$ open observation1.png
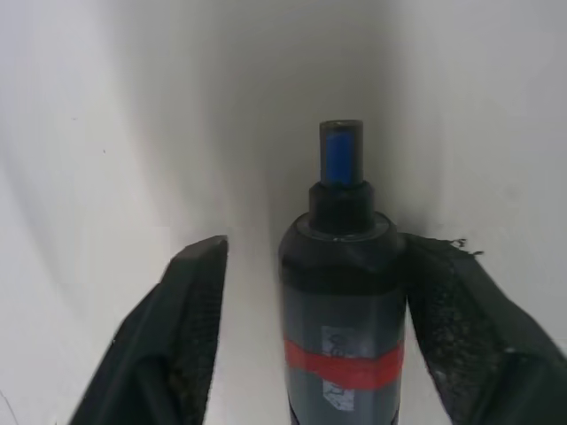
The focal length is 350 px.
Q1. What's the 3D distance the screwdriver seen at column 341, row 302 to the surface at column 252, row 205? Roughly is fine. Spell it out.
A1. Forty-two millimetres.

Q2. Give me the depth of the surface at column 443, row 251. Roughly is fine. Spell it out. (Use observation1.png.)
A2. Eighty-three millimetres.

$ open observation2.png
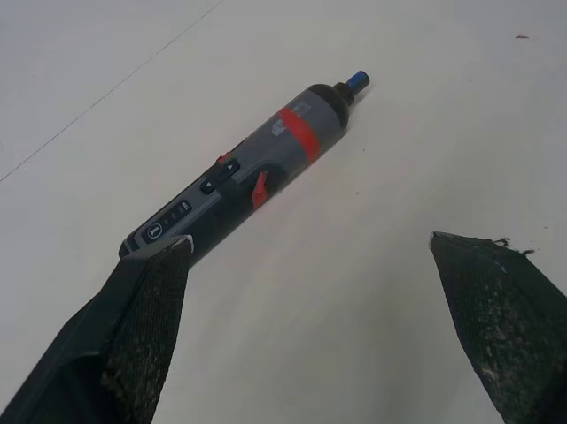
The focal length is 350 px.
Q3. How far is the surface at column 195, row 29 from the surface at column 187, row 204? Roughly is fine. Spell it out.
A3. One hundred eighty-two millimetres.

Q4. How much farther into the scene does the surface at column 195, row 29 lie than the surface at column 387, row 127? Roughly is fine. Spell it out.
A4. Eighty-one millimetres.

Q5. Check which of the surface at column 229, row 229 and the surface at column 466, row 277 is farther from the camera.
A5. The surface at column 229, row 229.

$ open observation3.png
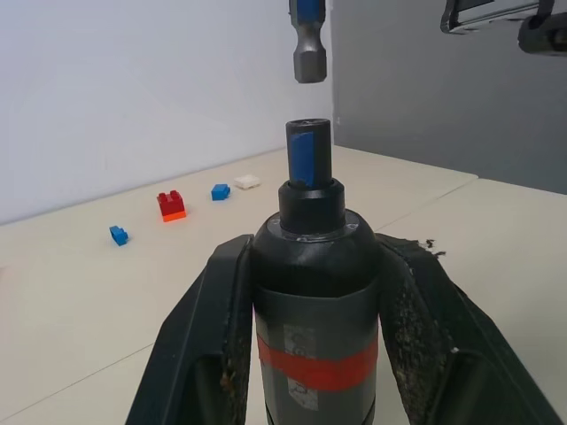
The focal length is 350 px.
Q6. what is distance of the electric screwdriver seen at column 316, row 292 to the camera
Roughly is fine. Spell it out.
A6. Seventy-eight millimetres.

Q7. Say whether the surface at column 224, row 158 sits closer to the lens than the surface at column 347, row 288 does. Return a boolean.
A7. False

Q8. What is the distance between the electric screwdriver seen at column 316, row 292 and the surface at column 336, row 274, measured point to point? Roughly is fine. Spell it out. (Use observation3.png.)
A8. Six millimetres.

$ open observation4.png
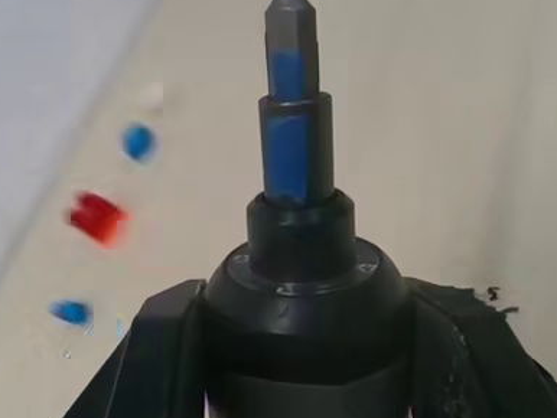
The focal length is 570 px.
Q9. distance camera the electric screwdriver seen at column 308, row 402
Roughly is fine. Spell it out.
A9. Eighty millimetres.

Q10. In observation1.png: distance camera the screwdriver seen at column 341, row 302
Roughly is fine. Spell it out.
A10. Eighty-one millimetres.

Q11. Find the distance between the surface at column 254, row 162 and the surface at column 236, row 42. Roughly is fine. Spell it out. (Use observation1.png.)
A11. Thirty-three millimetres.

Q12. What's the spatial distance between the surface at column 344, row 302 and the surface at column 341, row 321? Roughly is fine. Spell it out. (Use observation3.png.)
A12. Five millimetres.

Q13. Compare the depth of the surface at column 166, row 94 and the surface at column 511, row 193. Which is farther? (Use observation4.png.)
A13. The surface at column 166, row 94.

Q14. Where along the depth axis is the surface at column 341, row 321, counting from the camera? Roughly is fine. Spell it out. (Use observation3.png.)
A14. Eighty millimetres.

